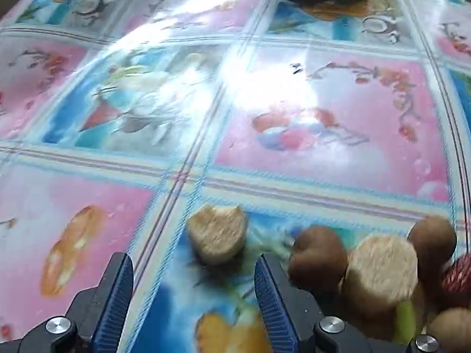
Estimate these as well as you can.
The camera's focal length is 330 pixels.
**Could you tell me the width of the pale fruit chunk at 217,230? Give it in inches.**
approximately 0.9 inches

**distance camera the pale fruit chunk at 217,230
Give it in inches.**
approximately 5.3 inches

